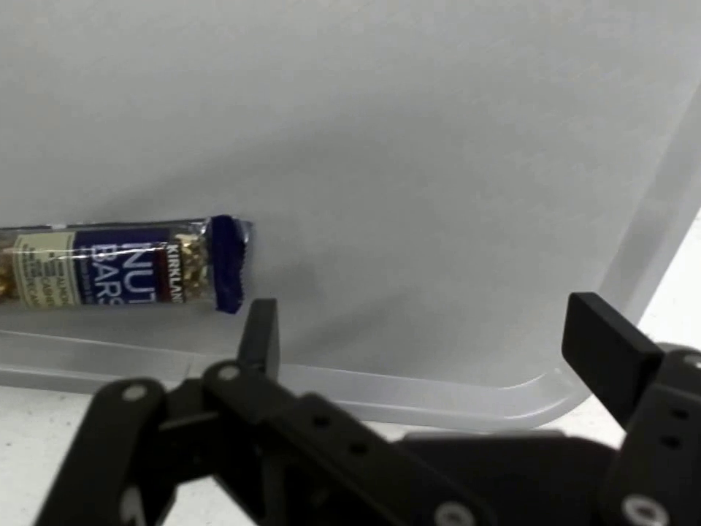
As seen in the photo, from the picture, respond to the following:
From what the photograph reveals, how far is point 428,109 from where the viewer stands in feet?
0.789

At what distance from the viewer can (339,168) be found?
0.245 meters

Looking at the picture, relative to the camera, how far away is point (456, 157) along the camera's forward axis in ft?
0.828

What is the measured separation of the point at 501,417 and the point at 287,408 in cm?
25.1

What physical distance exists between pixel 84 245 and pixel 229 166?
0.233 feet

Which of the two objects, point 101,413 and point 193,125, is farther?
point 193,125

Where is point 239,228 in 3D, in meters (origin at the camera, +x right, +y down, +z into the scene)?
(-0.050, -0.016, 0.239)

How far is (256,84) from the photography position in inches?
8.76

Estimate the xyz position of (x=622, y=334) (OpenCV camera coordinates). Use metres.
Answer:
(0.065, 0.017, 0.133)

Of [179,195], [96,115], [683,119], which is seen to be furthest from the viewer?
[683,119]

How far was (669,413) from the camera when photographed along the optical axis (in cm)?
9.3

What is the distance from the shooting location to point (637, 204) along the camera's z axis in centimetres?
28.1

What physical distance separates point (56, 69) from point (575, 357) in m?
0.215

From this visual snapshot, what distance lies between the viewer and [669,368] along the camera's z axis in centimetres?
11.3

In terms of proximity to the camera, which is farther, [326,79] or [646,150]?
[646,150]

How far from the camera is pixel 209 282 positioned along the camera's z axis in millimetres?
242

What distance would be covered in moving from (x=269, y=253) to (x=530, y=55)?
148 mm

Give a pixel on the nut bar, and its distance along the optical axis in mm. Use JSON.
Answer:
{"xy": [50, 271], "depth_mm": 221}
